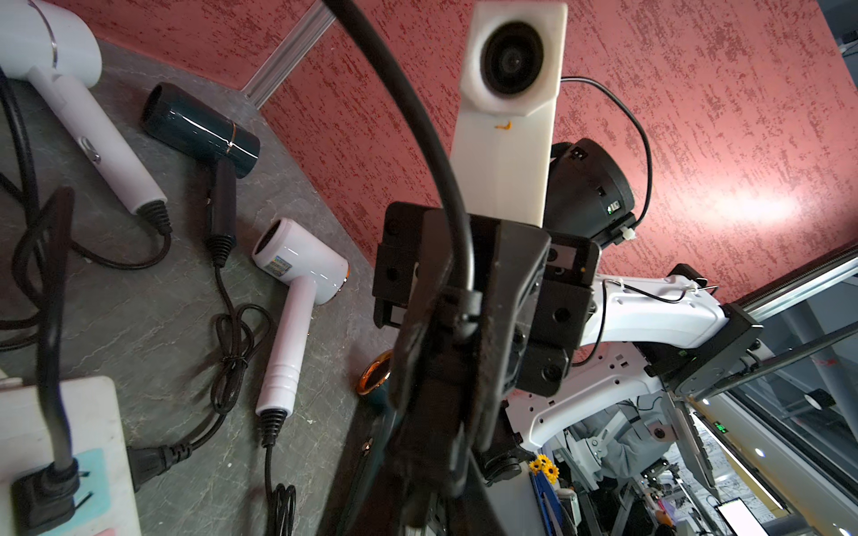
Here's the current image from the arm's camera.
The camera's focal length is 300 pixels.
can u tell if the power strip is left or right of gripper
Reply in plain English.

The power strip is positioned to the gripper's left.

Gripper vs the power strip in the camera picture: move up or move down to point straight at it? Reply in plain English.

In image space, the end effector points at the power strip after moving down.

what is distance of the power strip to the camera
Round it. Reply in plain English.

The distance from the camera to the power strip is 0.17 metres.

